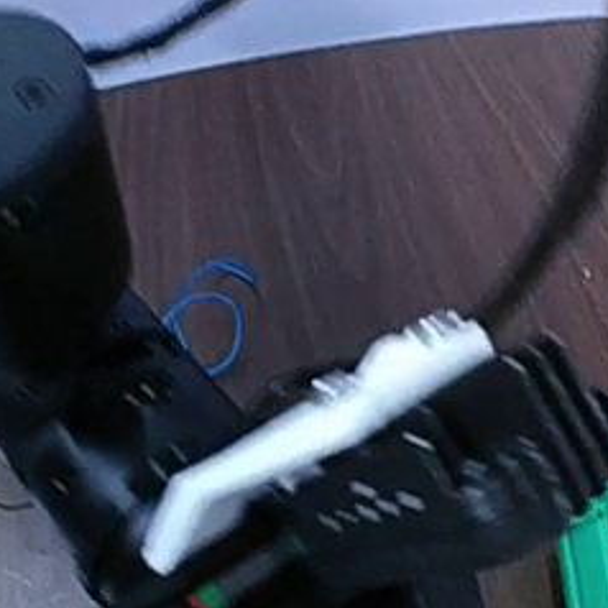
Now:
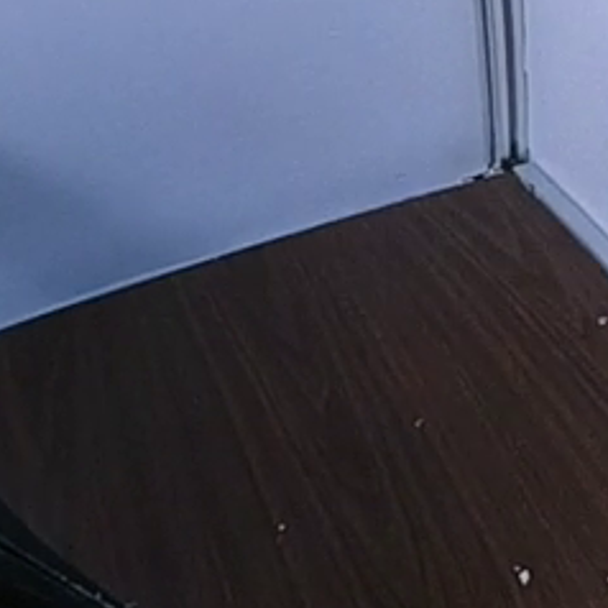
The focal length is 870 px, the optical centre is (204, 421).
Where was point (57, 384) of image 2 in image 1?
[339, 112]
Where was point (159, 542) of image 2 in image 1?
[469, 268]
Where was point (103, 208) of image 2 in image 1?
out of view
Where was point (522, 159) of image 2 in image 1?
out of view
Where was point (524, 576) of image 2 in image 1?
out of view
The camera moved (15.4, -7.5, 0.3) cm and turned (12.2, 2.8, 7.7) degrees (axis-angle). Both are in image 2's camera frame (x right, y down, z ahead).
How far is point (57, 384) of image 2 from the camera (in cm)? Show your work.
Match in image 1: (339, 112)
Lens distortion: too large to triangulate
Estimated depth ≈ 63.3 cm
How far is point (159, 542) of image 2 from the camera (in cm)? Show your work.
Match in image 1: (469, 268)
Lens distortion: too large to triangulate
Estimated depth ≈ 51.2 cm
